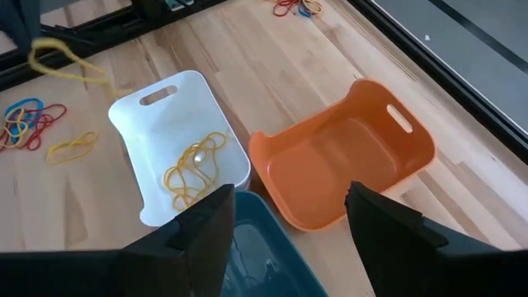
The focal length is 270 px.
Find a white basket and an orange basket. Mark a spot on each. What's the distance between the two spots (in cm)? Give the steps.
White basket: at (160, 127), depth ≈ 43.2 cm
Orange basket: at (364, 143), depth ≈ 40.7 cm
Offset in the image plane ≈ 32.1 cm
Depth offset = 43.2 - 40.7 = 2.5 cm
Straight-line distance = √(offset in the image plane² + depth offset²) = √(32.1² + 2.5²) = 32.2 cm
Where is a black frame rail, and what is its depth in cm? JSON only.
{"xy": [470, 99], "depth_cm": 41.4}
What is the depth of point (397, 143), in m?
0.380
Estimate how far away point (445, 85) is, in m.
0.442
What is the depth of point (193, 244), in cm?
6.2
